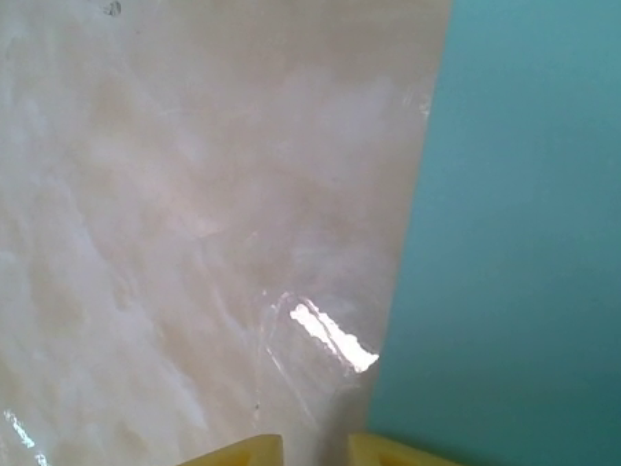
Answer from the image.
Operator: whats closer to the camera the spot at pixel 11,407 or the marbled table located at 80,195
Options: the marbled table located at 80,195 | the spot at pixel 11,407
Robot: the marbled table located at 80,195
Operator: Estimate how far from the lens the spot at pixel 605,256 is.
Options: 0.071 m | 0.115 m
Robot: 0.071 m
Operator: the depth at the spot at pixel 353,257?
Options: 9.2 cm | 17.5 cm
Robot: 9.2 cm
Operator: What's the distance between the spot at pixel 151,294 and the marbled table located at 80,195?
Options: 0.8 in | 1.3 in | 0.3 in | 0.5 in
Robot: 1.3 in
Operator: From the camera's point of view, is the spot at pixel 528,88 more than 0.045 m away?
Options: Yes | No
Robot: Yes
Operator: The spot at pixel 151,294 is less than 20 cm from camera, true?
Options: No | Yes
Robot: Yes
